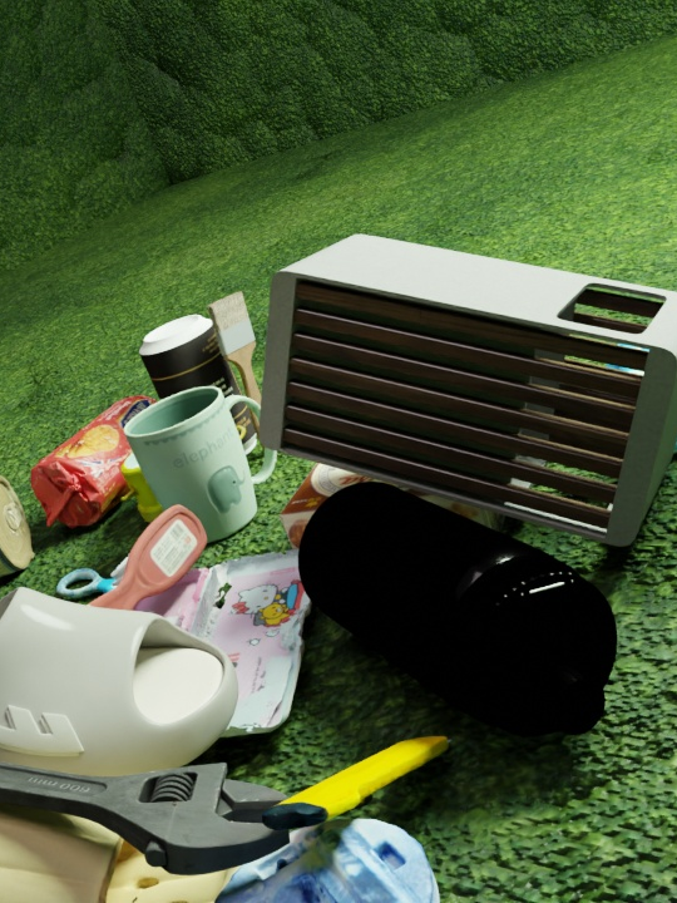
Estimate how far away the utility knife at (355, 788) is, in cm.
49.3
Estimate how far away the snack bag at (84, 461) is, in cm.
106.8
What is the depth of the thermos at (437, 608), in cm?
58.6
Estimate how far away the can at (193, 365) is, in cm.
104.3
